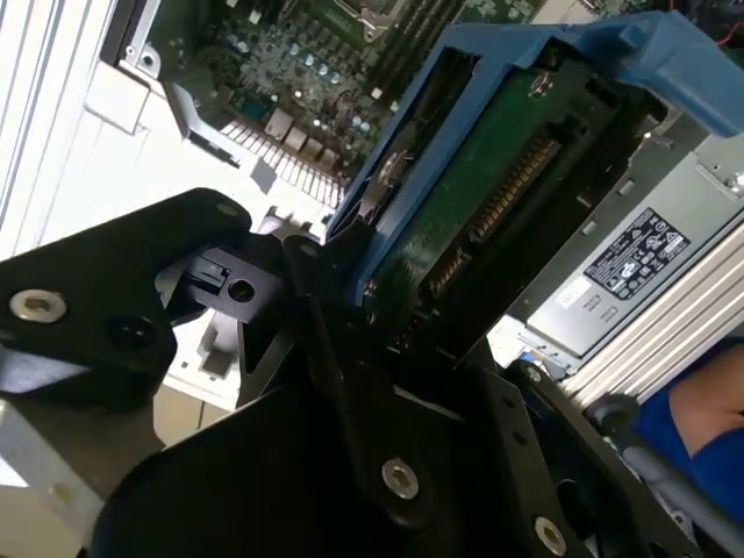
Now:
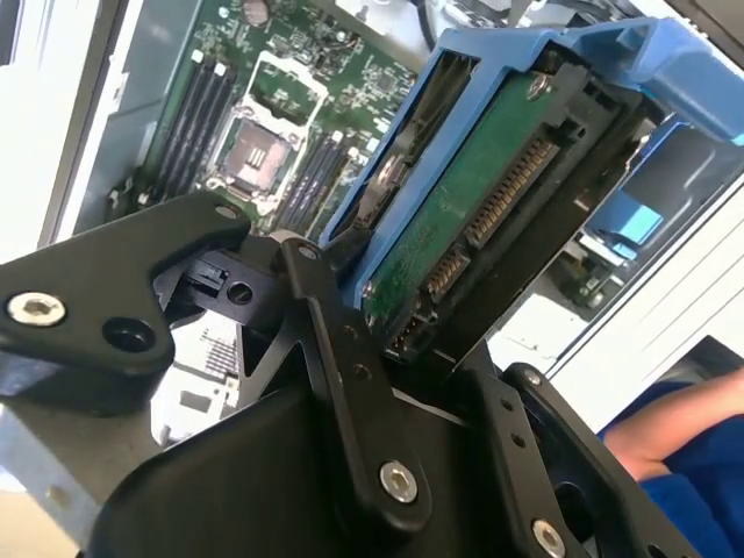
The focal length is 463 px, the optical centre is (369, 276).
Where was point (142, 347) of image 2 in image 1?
on the gripper
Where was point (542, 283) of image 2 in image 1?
hidden
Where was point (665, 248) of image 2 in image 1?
out of view
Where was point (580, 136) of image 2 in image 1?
moved
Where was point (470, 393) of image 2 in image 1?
on the gripper
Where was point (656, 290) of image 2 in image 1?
out of view
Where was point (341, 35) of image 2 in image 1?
out of view
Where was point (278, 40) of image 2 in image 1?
out of view
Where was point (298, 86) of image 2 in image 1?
out of view
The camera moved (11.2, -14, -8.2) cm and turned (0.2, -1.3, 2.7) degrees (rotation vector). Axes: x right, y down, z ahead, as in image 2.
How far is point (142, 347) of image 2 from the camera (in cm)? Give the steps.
Same point in image 1: it moves with the camera, so can't triangulate
Estimated depth ~ 7.0 cm
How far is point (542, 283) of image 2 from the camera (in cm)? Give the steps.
Same point in image 1: hidden, so can't triangulate
Estimated depth ~ 39.8 cm
